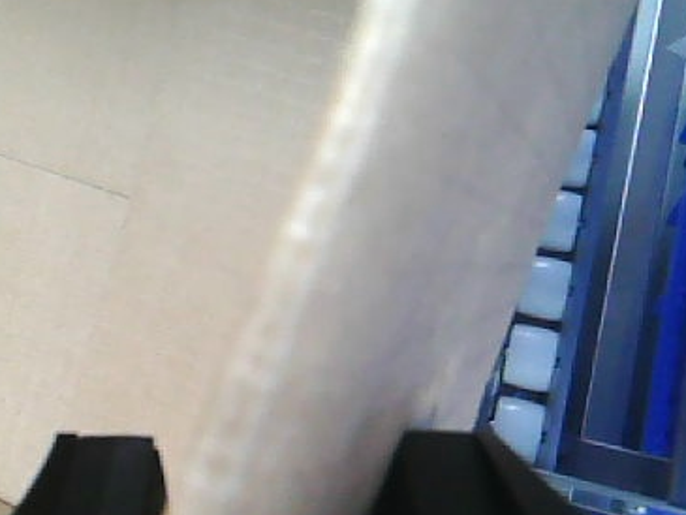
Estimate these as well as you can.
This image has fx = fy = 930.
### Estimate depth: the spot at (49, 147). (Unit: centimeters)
approx. 34.5 cm

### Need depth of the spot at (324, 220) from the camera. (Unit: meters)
approx. 0.073 m

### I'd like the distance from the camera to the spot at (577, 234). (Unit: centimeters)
approx. 43.4 cm

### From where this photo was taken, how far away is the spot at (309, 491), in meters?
approx. 0.083 m

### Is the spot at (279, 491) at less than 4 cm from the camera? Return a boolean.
false

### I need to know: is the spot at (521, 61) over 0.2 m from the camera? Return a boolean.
false

